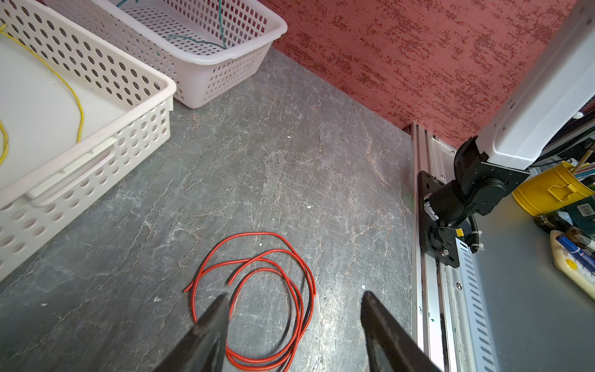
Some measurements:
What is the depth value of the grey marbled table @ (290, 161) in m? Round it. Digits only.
0.36
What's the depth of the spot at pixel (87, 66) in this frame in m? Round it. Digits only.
0.26
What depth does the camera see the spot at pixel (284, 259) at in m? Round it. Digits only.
0.26
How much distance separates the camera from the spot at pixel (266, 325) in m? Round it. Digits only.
0.22
